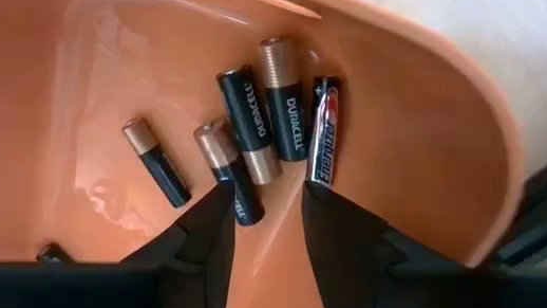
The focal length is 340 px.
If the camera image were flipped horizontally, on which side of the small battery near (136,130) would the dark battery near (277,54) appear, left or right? Left.
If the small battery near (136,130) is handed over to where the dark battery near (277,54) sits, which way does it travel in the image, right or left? Right.
